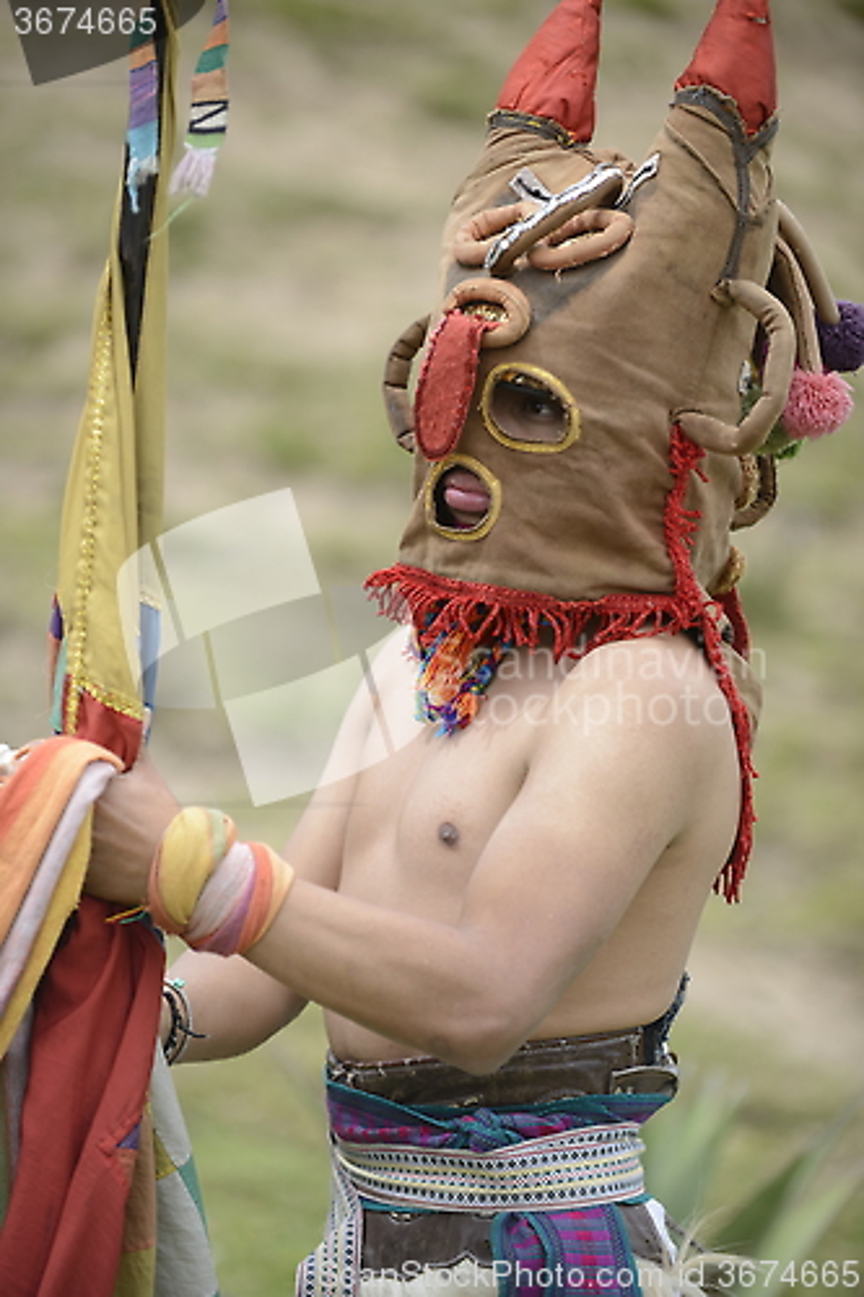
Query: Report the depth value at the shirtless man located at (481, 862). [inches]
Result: 74.4 in
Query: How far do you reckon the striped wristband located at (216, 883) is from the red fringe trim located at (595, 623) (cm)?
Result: 50.0 cm
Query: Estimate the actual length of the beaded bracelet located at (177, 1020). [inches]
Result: 3.2 in
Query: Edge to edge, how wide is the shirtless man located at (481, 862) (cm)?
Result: 38.0 cm
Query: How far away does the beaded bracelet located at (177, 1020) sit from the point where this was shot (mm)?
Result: 2152 mm
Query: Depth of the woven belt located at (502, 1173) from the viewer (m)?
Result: 2.021 m
